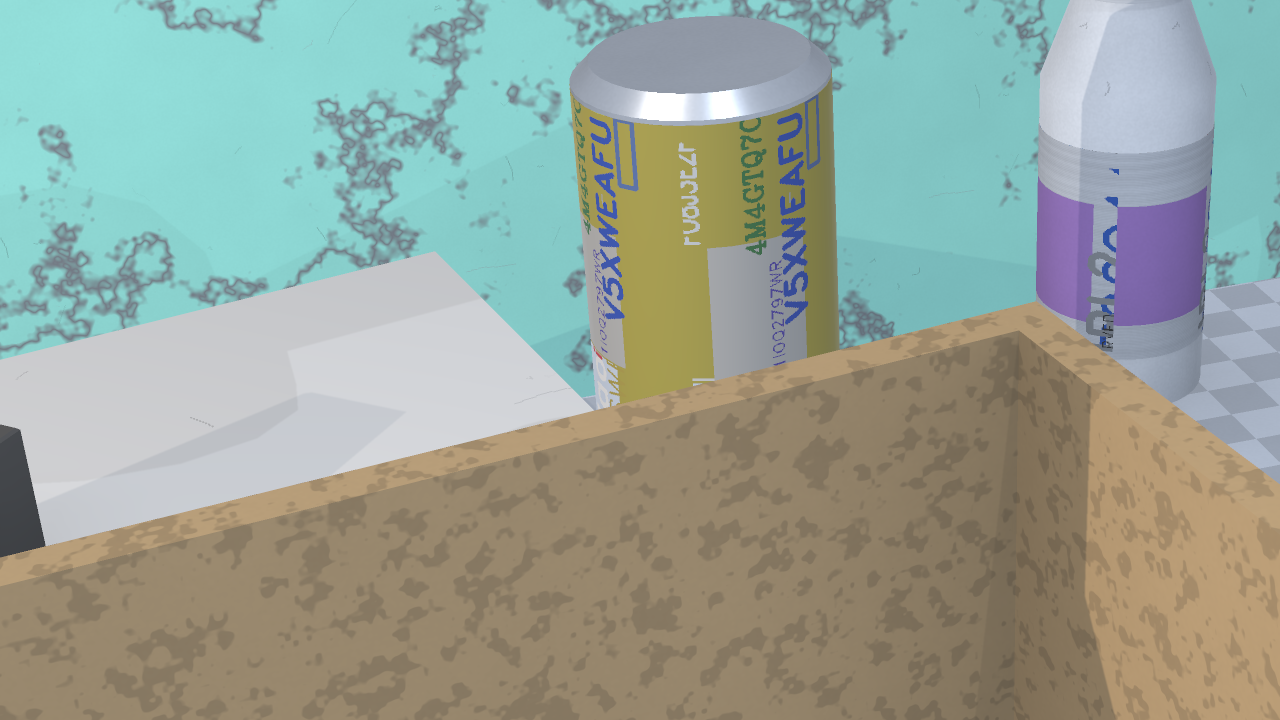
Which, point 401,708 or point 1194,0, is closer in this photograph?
point 401,708

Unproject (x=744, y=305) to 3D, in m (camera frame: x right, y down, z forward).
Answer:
(0.021, -0.011, 0.455)

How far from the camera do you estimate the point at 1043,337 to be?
261 mm

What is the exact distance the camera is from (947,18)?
2.654 feet

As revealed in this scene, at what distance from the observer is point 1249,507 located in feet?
0.743

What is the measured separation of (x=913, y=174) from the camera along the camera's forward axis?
833mm

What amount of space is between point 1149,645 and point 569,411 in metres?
0.365

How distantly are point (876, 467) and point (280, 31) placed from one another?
525mm

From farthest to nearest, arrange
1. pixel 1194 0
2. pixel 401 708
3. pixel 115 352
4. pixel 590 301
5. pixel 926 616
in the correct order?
pixel 1194 0 → pixel 115 352 → pixel 590 301 → pixel 926 616 → pixel 401 708

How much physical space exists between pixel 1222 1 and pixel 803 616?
2.024ft

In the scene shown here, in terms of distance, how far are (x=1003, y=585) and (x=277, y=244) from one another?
1.769 ft

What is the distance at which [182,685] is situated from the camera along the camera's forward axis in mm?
241

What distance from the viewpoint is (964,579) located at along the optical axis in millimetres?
276

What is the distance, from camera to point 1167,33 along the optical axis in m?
0.549

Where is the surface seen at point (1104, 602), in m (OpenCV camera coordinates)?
(0.053, 0.028, 0.259)

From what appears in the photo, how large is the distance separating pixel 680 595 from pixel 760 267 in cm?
19.8

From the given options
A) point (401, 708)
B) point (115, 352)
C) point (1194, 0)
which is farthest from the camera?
point (1194, 0)

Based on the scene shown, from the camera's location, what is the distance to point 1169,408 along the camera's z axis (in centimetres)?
24.5

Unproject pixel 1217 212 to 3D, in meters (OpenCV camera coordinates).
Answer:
(0.221, -0.057, 0.872)

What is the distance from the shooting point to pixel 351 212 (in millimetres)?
788

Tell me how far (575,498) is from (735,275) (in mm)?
206

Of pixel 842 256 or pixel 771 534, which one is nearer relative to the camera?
pixel 771 534

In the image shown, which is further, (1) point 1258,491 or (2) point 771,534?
(2) point 771,534
